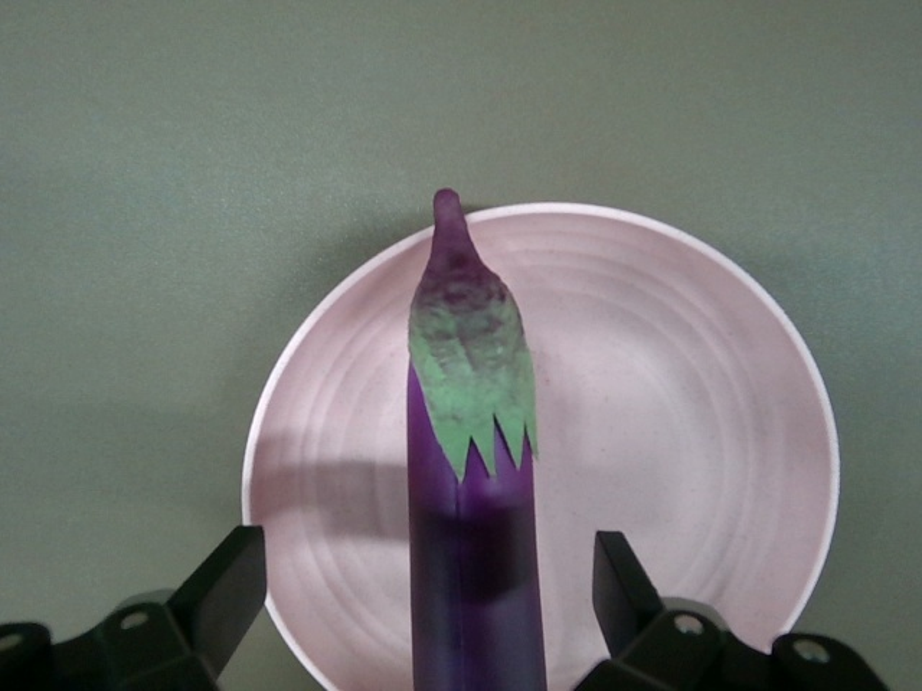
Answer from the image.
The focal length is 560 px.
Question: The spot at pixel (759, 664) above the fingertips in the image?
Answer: no

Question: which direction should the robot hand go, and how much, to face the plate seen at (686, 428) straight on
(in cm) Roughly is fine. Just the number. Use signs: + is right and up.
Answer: [+9, +3]

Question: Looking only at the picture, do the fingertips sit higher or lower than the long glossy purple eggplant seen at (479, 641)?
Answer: higher

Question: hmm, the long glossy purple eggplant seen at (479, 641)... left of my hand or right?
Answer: right

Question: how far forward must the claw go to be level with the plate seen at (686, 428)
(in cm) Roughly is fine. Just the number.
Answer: 4

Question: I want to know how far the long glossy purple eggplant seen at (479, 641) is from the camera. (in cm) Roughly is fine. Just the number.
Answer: 15

